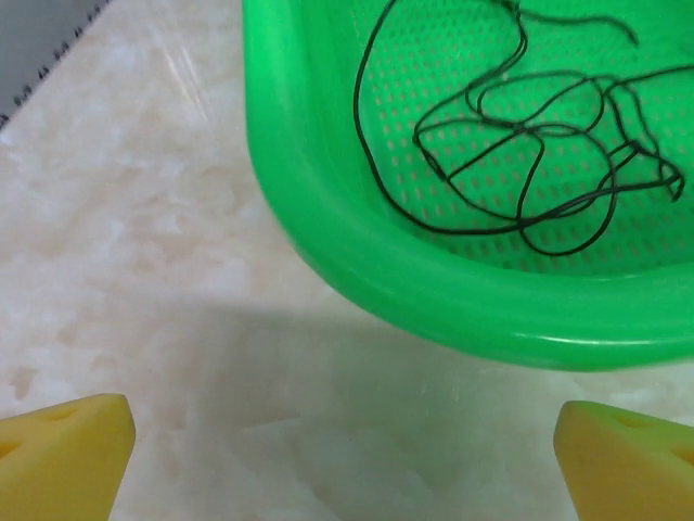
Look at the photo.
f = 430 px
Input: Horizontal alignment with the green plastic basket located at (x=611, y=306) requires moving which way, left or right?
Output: Right, no doubt.
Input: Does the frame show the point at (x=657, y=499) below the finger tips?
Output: Yes.
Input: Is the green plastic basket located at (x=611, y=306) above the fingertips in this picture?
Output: Yes.
